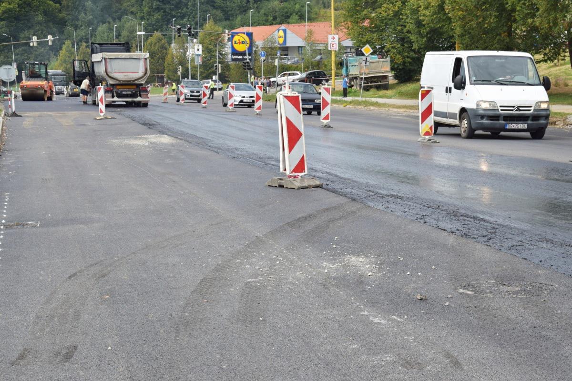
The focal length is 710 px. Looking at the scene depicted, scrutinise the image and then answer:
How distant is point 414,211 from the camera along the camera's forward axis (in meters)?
8.40

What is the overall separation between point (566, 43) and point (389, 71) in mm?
25654

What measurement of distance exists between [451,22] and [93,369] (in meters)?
38.3

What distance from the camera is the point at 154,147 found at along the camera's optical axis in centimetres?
1645

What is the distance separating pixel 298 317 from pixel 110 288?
5.32 ft

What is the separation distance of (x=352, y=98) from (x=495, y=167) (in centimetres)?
3711

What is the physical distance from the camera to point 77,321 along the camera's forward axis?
4.71 metres

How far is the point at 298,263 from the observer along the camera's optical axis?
6.11 m

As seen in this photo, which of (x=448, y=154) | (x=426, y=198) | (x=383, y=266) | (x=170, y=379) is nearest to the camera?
(x=170, y=379)

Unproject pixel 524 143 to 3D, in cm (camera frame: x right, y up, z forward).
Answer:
(586, 117, 1755)

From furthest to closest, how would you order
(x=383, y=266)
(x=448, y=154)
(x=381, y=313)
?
(x=448, y=154), (x=383, y=266), (x=381, y=313)

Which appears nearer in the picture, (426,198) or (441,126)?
(426,198)

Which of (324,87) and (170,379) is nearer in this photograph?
(170,379)

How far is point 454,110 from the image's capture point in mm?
19547

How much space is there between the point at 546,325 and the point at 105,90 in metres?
39.7

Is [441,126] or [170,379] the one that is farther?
[441,126]

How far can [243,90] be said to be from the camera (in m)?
41.9

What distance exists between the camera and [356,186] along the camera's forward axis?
410 inches

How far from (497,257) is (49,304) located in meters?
3.72

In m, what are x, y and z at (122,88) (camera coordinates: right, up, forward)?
(-9.60, 5.98, 41.91)

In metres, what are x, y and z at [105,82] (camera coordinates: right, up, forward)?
(-10.72, 6.45, 42.38)

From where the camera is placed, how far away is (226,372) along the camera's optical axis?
3.85 m

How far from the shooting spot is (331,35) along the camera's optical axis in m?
49.5
